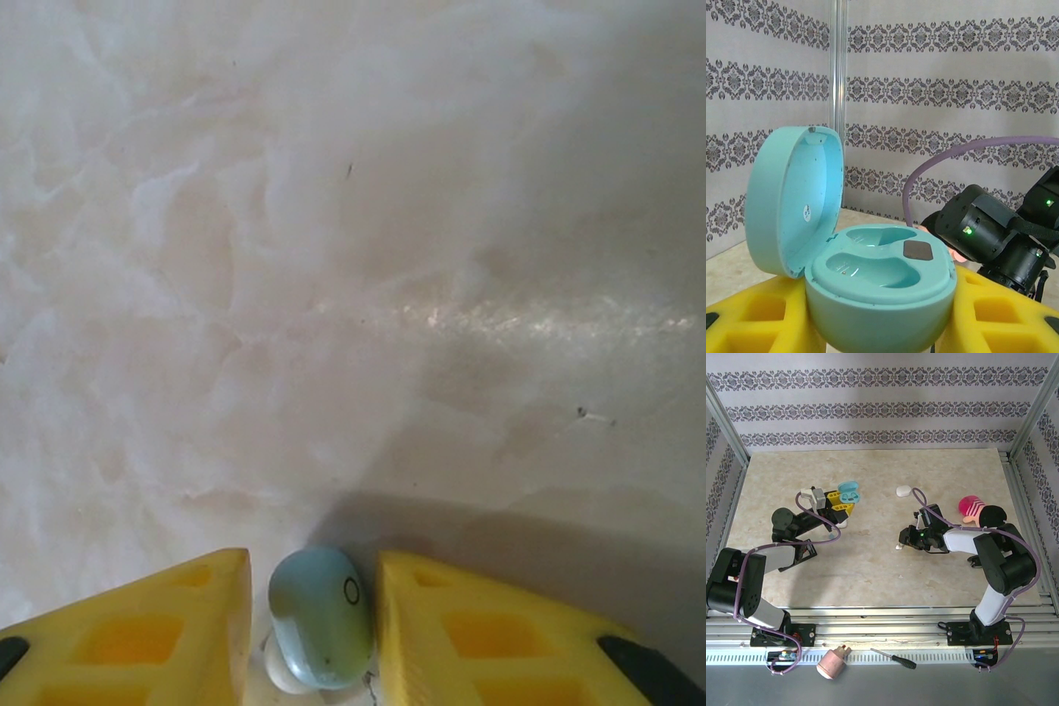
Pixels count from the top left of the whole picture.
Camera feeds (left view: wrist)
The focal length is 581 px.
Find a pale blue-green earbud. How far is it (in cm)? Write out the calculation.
Pixel: (319, 618)
Endpoints: (274, 626), (372, 609)
Apparent size = √((372 − 274)² + (626 − 609)²) = 99 px
Physical size ≈ 1.5 cm
Distance = focal length × physical size / apparent size = 581 × 1.5 / 99 = 8.8 cm
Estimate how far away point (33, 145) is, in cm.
14.4
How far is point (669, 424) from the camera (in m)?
0.07
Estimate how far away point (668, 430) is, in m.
0.07
